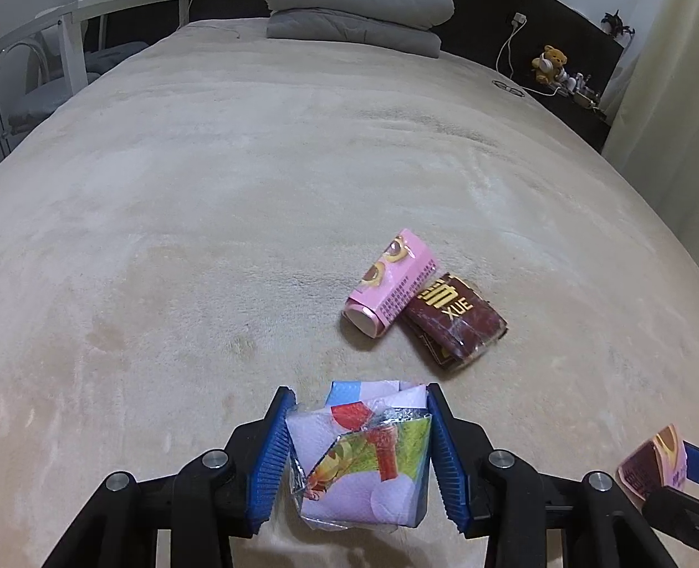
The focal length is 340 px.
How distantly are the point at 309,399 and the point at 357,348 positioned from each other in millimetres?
44

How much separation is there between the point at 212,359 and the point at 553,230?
1.221 feet

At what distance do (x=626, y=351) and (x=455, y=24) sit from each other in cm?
168.2

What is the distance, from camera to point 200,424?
0.507 ft

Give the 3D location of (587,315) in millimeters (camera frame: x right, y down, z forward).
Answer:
(222, 25, 262)

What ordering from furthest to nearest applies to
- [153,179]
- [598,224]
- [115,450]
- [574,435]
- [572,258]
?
[598,224]
[572,258]
[153,179]
[574,435]
[115,450]

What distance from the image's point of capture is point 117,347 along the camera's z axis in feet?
0.54

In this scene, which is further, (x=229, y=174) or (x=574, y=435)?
(x=229, y=174)

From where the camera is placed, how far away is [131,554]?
1.68 inches

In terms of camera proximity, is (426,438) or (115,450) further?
(115,450)

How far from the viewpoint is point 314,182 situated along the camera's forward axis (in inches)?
11.81

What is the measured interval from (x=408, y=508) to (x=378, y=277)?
5.14 inches

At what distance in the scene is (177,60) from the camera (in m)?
0.61

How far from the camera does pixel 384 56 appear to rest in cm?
89.2

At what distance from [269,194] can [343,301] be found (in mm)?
123

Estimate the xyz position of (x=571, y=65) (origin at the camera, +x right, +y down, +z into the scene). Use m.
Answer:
(1.249, -1.306, 1.365)

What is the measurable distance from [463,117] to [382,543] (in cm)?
54.1

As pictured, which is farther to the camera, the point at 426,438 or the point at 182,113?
the point at 182,113

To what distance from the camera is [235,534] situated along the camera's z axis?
0.194ft

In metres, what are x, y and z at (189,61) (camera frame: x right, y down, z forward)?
(-0.370, -0.520, 0.605)

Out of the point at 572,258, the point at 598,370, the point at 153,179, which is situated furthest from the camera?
the point at 572,258

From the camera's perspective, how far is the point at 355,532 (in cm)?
13.5

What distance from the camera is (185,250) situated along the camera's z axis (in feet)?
0.70
